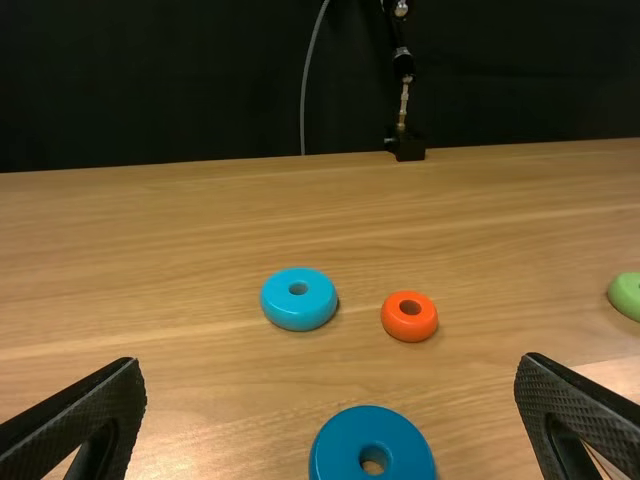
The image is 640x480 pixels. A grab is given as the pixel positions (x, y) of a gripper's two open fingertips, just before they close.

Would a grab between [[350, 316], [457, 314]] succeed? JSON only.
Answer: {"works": true}

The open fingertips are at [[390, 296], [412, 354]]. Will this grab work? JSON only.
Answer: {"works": true}

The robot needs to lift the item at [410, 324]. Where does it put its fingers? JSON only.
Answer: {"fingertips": [[367, 313], [450, 332]]}

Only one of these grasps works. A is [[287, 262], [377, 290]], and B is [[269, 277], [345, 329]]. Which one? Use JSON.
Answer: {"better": "B", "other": "misses"}

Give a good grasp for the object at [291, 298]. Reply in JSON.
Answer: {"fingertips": [[248, 306], [349, 303]]}

